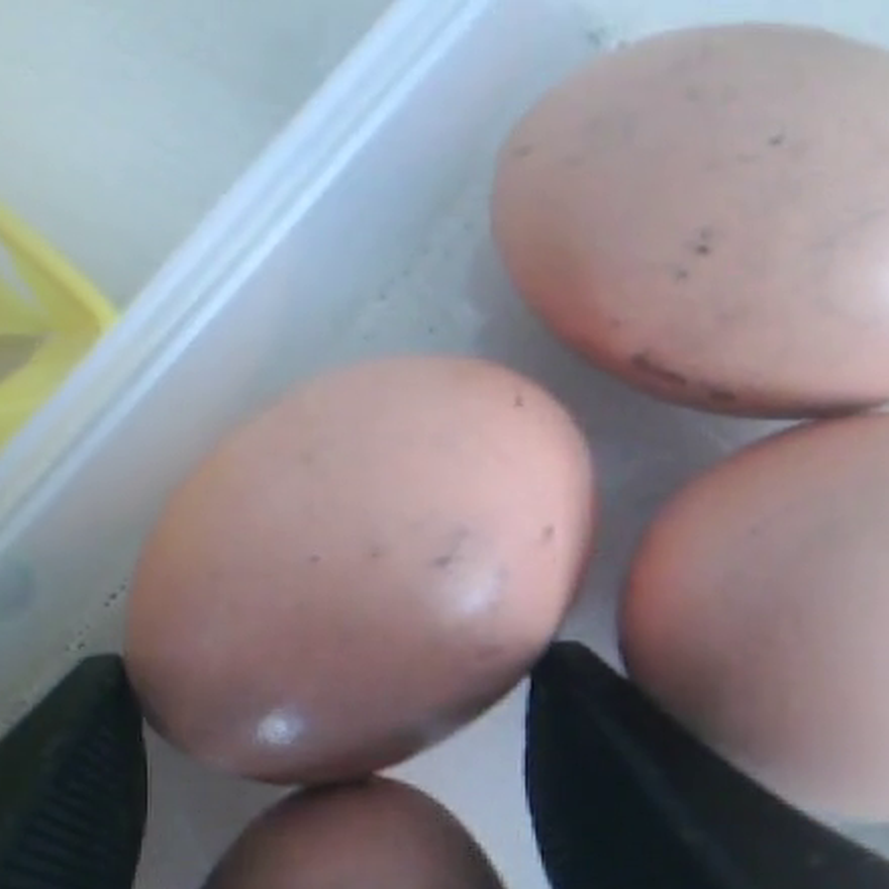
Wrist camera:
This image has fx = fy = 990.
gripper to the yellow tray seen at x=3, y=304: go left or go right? left
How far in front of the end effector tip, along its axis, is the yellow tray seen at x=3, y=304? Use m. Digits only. 0.033
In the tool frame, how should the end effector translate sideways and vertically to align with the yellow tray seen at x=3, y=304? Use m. left: 0.044 / up: 0.044
